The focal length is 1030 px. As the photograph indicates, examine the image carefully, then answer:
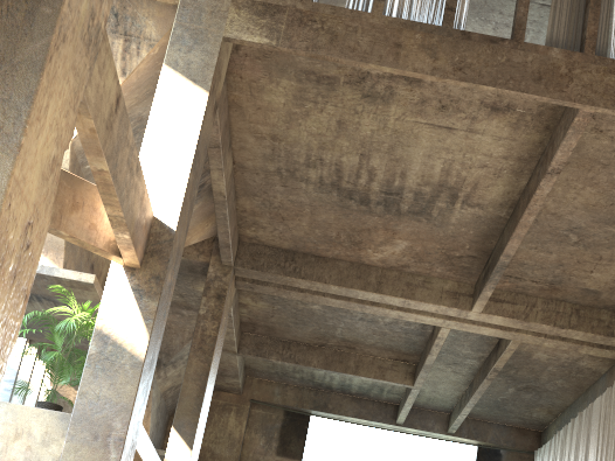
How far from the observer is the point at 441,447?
55.7 meters

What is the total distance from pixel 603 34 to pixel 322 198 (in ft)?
18.6

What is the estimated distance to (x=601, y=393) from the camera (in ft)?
73.2

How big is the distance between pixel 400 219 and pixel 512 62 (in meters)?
5.23

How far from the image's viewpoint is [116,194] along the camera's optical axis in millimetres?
9780

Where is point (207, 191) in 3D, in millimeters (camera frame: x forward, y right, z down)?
(17737, -1688, -628)

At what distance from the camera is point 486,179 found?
1570 cm

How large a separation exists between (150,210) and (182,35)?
7.99 ft

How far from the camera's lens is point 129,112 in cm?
1420

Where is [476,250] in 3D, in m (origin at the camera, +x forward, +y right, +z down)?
(18.01, 2.95, 0.35)

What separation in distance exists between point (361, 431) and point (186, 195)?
1780 inches

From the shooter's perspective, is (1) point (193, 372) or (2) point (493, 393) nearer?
(1) point (193, 372)

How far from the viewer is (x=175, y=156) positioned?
12.0 m

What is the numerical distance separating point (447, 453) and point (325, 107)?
4388cm

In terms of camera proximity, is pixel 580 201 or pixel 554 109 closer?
pixel 554 109

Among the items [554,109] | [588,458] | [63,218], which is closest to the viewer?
[63,218]

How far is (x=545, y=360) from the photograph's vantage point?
22358 millimetres

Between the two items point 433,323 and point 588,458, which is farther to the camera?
point 588,458

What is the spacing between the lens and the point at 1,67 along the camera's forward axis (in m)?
4.41

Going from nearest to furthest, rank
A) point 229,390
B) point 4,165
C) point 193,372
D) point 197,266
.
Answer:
point 4,165
point 193,372
point 197,266
point 229,390

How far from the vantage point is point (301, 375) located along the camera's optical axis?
26840 millimetres

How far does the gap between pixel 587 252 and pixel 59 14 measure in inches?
552

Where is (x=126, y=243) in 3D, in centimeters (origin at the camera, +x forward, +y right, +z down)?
(1083, -187, 15)
